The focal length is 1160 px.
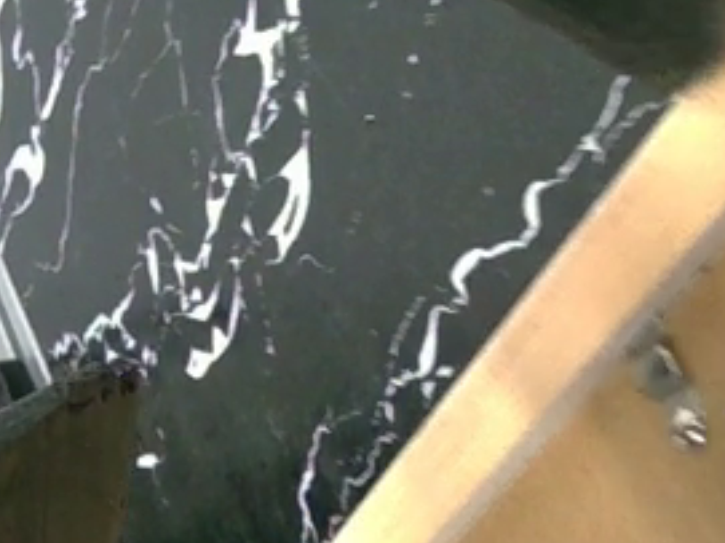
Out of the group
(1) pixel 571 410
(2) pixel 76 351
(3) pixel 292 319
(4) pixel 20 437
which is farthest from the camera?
(2) pixel 76 351

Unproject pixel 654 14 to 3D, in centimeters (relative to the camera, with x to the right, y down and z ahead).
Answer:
(3.3, -2.9, 12.8)

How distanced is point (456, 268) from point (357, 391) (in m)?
0.042

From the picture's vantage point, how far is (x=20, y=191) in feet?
1.284

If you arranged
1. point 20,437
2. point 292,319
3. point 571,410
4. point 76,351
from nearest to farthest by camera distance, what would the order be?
point 20,437
point 571,410
point 292,319
point 76,351

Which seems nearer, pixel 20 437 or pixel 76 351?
pixel 20 437

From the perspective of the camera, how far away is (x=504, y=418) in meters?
0.183

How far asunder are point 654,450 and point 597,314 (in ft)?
0.073

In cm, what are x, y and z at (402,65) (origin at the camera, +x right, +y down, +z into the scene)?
(0.8, -4.0, 22.7)

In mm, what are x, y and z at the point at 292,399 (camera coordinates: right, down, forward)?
(-15, 29, 266)

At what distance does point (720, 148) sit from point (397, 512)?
0.306 feet

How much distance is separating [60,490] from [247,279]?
154mm

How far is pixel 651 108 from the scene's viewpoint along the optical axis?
6.98 inches

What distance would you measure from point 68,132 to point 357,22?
147 millimetres

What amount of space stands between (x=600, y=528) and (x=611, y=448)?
13 millimetres

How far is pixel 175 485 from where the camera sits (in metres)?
0.314

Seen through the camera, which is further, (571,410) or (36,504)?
(571,410)

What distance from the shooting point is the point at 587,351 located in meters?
0.168

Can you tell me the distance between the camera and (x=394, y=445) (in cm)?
23.7

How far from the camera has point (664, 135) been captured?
0.499 feet

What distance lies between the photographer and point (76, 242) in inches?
14.06

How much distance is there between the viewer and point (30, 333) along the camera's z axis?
1.281 feet
